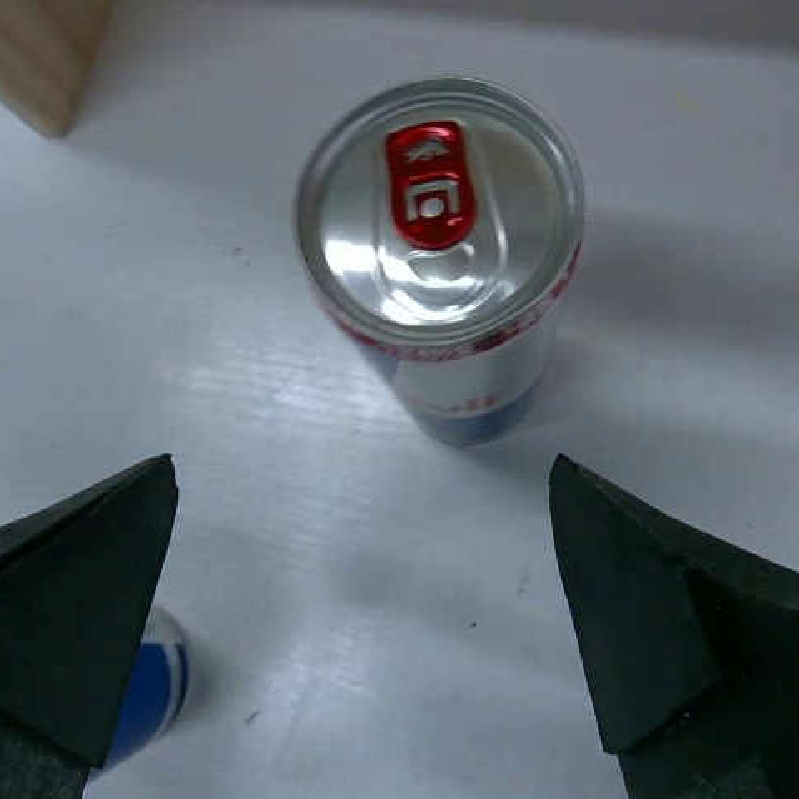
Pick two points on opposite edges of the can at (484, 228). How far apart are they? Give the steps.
True span: about 4.9 cm
Opposite edges: (350, 335), (574, 157)
Apparent span = sqrt((574 - 350)^2 + (335 - 157)^2) = 286 px
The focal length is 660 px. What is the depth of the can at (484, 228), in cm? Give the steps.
Depth = focal length * true span / apparent span = 660 * 4.9 / 286 = 11.3 cm
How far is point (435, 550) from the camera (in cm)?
23.0
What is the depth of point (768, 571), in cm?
8.4
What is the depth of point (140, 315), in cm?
27.0
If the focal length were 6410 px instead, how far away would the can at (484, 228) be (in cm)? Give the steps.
Depth = focal length * true span / apparent span = 6410 * 4.9 / 286 = 109.8 cm
